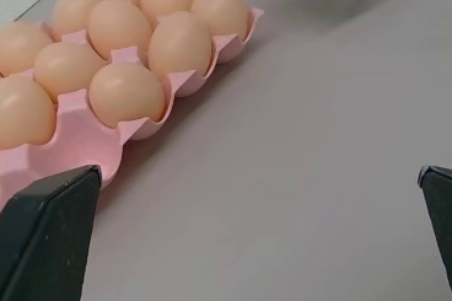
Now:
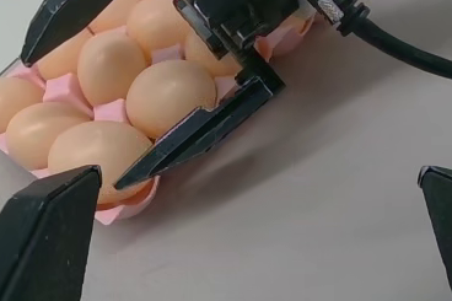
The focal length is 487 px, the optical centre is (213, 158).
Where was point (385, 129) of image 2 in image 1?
[280, 169]
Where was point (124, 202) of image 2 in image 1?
hidden
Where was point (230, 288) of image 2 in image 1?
out of view
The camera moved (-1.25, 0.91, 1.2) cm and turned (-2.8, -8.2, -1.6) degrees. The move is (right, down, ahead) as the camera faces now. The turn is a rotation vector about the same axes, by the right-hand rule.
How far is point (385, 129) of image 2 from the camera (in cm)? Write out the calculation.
Same point in image 1: (280, 169)
Lens distortion: small
With the camera's turn undone = (280, 169) rotated by (2.8, 8.2, 1.6) degrees = (353, 148)
Parallax in x = 353 - 385 = -32 px
Pixels from centre = 353 - 213 = 140 px
Depth = (focal length · move right - pixels from centre · move ahead) / parallax = (487 · (-1.25) - 140 · 1.2) / (-32) = (-608.75 - 168) / (-32) = -776.75 / (-32) = 24.3 cm
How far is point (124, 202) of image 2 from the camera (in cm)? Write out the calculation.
Same point in image 1: hidden, so can't triangulate
Estimated depth ≈ 23.6 cm
